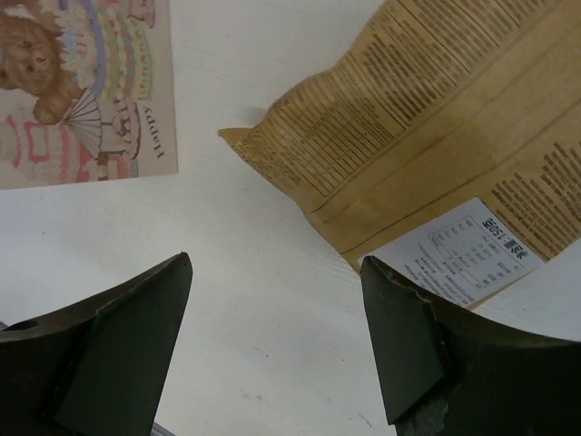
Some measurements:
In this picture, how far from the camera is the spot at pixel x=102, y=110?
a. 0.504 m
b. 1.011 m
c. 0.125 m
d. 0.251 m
d

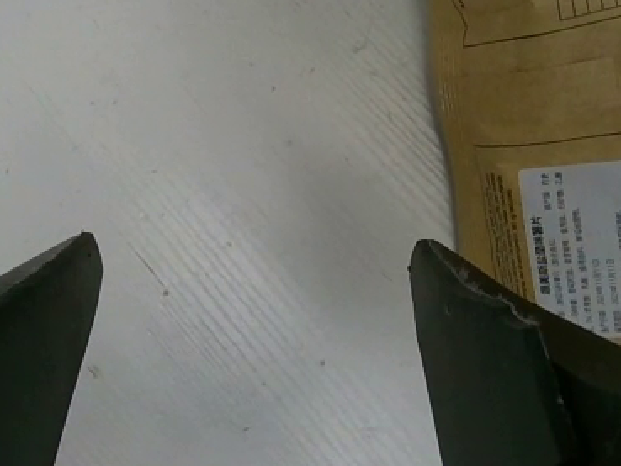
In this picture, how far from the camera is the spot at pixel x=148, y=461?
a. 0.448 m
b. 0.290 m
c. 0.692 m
b

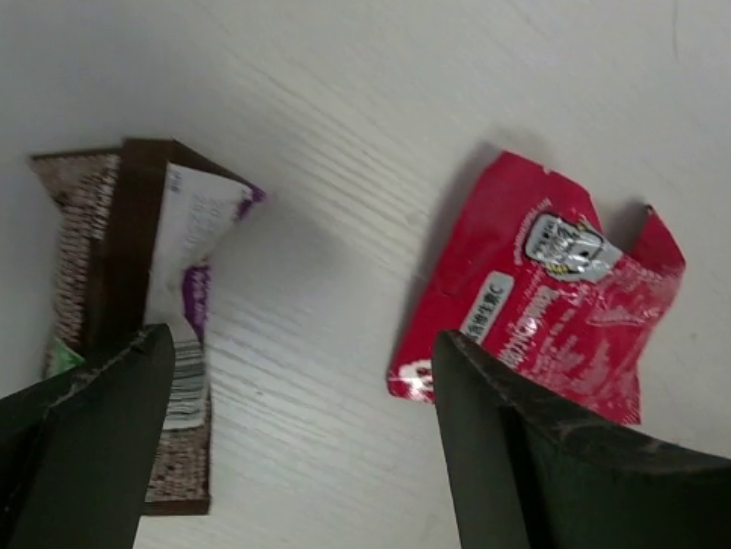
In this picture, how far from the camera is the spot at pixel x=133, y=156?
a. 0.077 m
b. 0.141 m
b

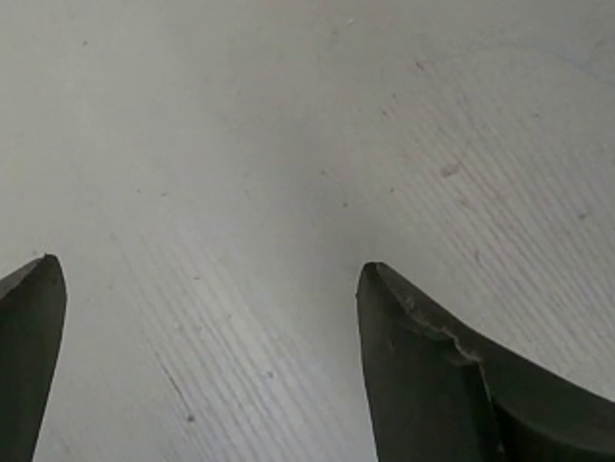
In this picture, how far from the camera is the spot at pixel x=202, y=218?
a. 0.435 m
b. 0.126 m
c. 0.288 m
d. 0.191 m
c

